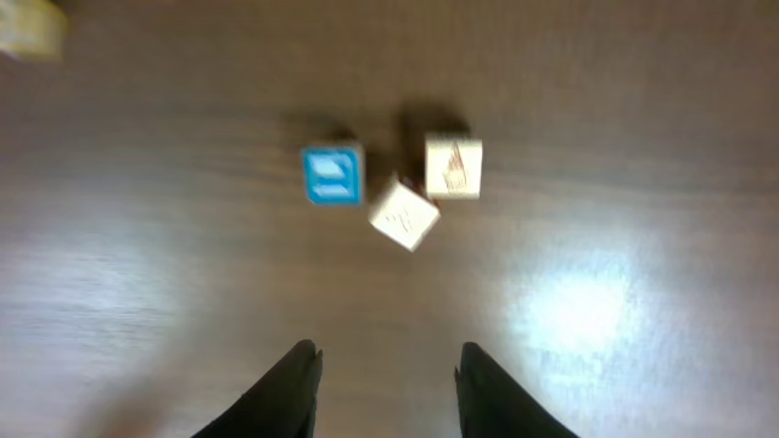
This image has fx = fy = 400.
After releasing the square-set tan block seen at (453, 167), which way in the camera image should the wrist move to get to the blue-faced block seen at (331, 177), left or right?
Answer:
Left
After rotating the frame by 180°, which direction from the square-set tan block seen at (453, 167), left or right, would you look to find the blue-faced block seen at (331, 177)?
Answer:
Right
